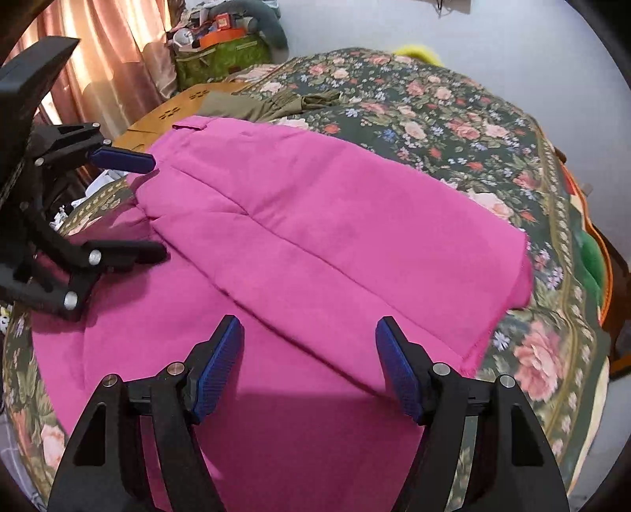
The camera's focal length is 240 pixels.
Checking: how far is point x=363, y=67 from my camera right now (cm)? Round it.
=> 47 cm
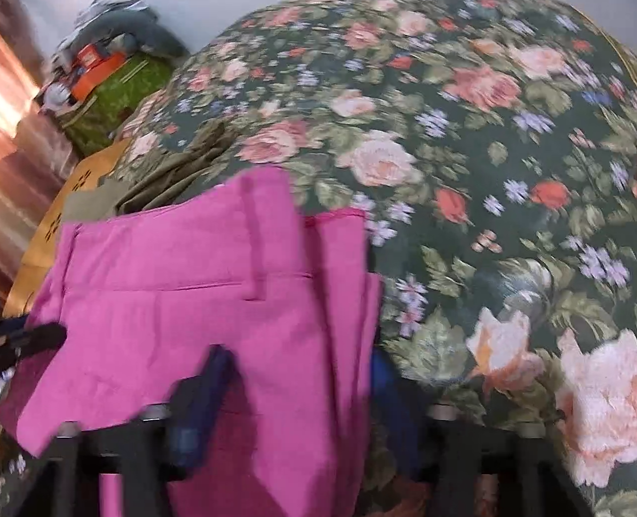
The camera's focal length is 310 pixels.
Checking: how far is point x=441, y=359 from my camera right now (cm)? Round it.
=> 11 cm
